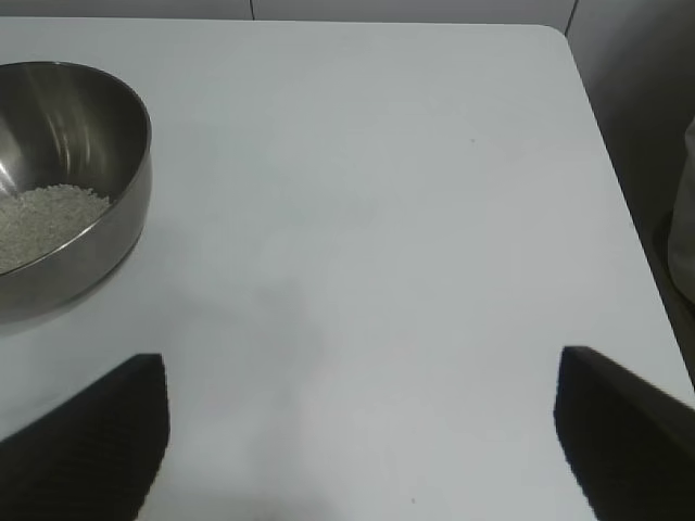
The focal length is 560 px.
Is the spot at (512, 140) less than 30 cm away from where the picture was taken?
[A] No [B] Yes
A
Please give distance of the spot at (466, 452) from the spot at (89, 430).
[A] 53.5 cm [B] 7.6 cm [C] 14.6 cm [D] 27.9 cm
D
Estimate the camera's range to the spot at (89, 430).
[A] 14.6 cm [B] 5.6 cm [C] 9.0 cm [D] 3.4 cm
C
